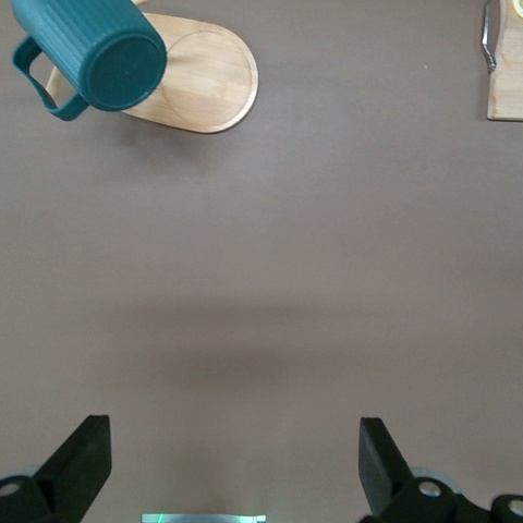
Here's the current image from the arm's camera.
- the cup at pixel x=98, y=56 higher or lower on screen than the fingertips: higher
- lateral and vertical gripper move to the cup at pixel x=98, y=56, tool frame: 4.3 in to the left and 7.9 in up
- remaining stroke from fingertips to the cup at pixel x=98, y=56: 6.0 in
